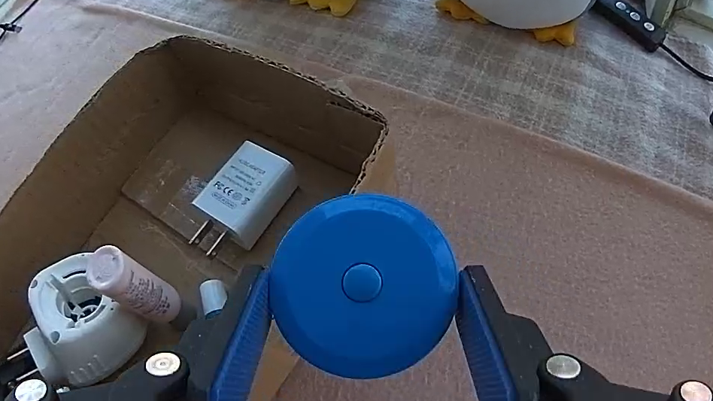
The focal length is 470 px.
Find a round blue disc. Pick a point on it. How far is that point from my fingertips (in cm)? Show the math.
Where the fingertips would meet: at (365, 284), depth ≈ 12.9 cm
Round blue disc: at (361, 280), depth ≈ 11.1 cm
Ahead = object depth - fingertip depth = 11.1 - 12.9 = -1.8 cm
Right of the fingertips ≈ -0.1 cm
Down from the fingertips ≈ -0.6 cm
Distance = sqrt(ahead^2 + right^2 + down^2) = sqrt((-1.8)^2 + (-0.1)^2 + (-0.6)^2) = 1.9 cm
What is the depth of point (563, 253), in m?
0.22
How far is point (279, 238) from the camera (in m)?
0.23
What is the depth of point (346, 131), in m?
0.22
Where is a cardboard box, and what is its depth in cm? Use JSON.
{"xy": [119, 178], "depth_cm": 26.5}
